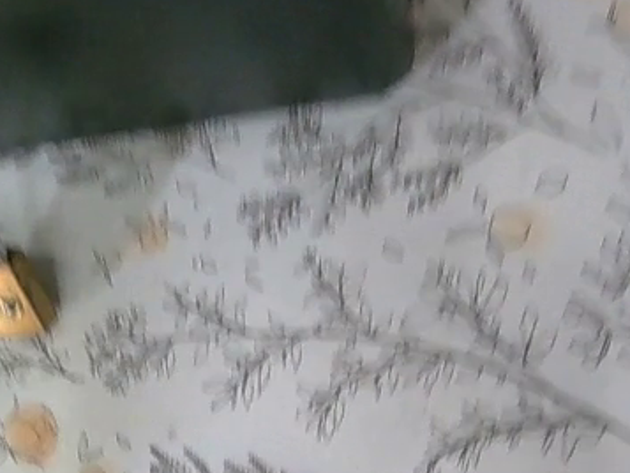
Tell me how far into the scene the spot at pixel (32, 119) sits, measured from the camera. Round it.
19 centimetres

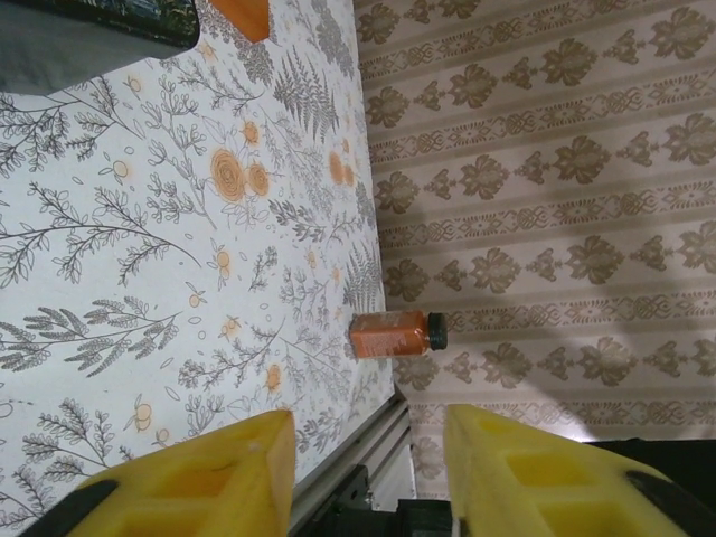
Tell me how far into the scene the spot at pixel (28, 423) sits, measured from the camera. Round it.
18 centimetres

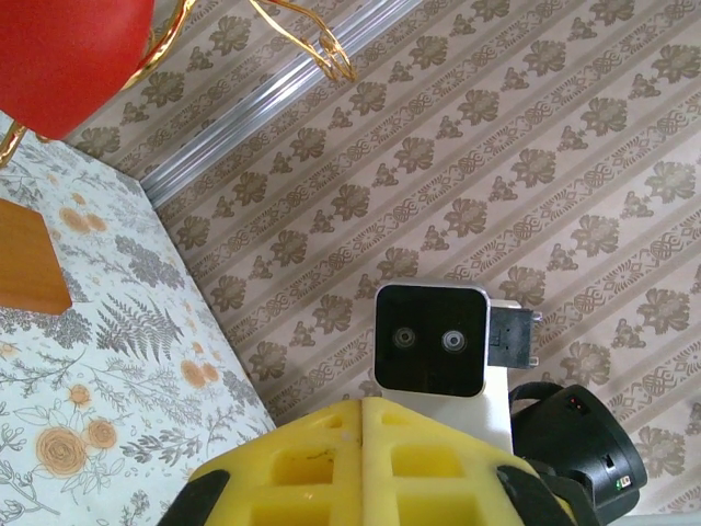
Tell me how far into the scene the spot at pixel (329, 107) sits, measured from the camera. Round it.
78 centimetres

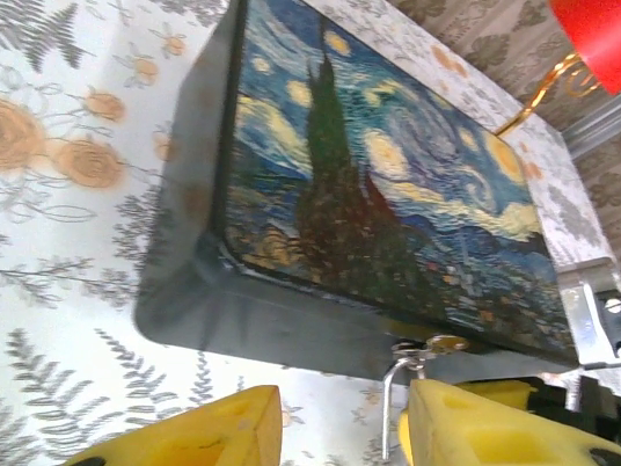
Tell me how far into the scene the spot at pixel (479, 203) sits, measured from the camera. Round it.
27 centimetres

